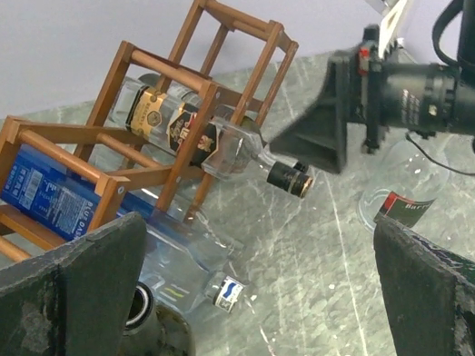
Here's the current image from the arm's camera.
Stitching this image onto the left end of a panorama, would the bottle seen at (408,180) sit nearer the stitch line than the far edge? Yes
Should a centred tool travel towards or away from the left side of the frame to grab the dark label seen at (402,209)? Away from
